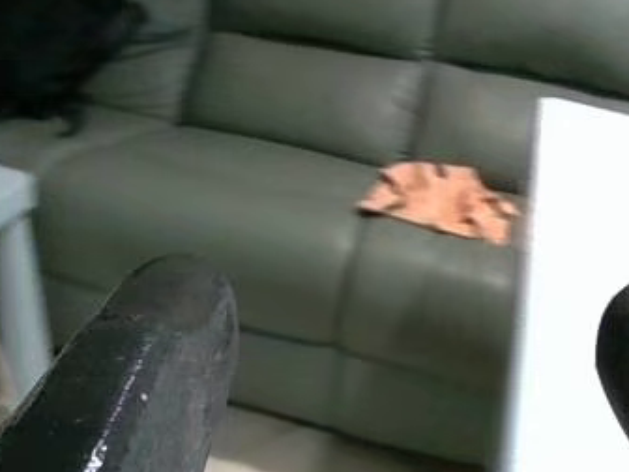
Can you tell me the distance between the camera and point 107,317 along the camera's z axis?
0.082 metres

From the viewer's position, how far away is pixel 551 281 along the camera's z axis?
0.431m

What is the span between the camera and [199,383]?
8.4 centimetres

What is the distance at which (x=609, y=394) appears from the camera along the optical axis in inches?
3.98

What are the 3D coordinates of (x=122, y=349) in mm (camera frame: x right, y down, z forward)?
(-18, 11, 74)

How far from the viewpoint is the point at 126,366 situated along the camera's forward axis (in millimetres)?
71

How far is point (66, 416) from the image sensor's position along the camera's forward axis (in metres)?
0.066

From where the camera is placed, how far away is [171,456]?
0.075 m

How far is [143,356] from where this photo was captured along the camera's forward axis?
0.073 metres

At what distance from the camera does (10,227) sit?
114.4cm
